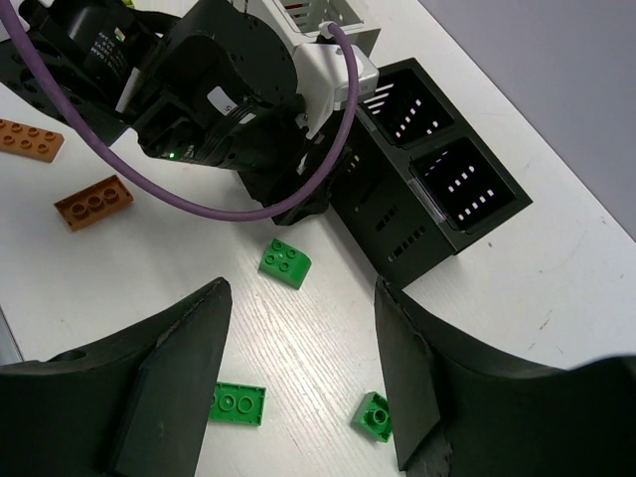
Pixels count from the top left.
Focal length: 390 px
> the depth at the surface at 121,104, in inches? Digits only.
9.3
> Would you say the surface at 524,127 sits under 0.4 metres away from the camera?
No
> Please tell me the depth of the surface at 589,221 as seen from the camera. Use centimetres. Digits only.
54.5
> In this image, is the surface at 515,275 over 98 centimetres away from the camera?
No
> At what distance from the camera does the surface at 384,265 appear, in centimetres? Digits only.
41.7
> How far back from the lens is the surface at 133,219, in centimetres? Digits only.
39.4
